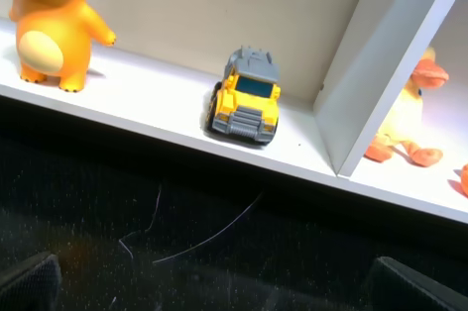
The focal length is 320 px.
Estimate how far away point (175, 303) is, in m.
0.26
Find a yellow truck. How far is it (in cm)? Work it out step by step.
Location: (244, 105)
Opposite edges: (238, 136), (259, 51)
Apparent size = sqrt((259 - 238)**2 + (136 - 51)**2) = 88 px
Actual size ~ 7.9 cm
Depth = focal length * actual size / apparent size = 320 * 7.9 / 88 = 28.7 cm
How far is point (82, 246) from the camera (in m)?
0.29
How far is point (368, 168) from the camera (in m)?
0.33
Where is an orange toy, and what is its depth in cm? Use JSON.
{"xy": [58, 24], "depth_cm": 28.5}
